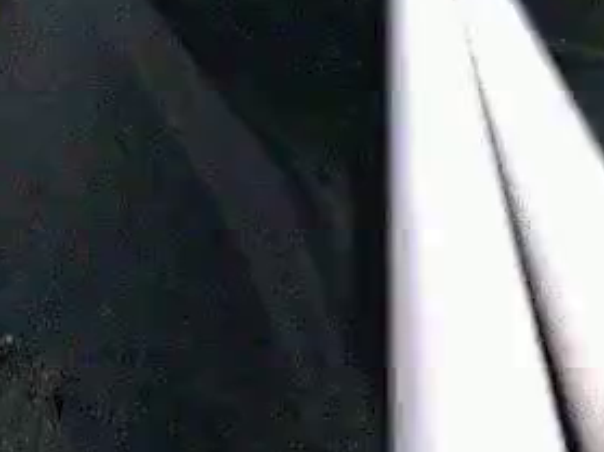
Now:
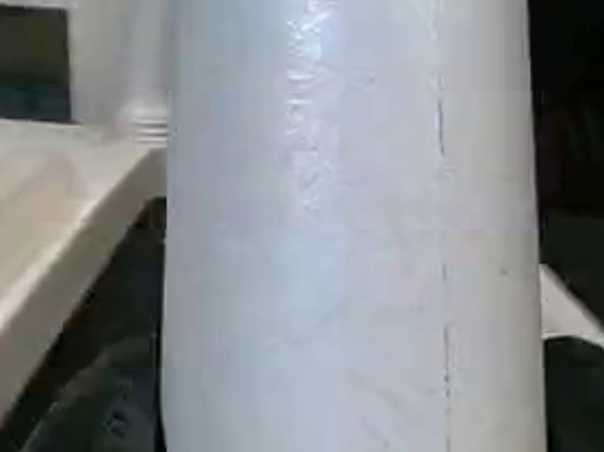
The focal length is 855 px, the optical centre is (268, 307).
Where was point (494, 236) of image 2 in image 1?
moved
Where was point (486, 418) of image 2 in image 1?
moved
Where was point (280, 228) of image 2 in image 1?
moved
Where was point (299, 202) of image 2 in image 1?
moved
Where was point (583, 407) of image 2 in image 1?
on the gripper
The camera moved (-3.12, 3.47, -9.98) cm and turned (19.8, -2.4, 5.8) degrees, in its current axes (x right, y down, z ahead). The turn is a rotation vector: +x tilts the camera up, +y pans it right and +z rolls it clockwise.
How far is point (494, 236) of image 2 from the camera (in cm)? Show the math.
Same point in image 1: it moved, so can't triangulate
Depth by eye ≈ 8.5 cm
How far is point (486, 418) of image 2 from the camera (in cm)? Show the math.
Same point in image 1: it moved, so can't triangulate
Depth by eye ≈ 8.1 cm
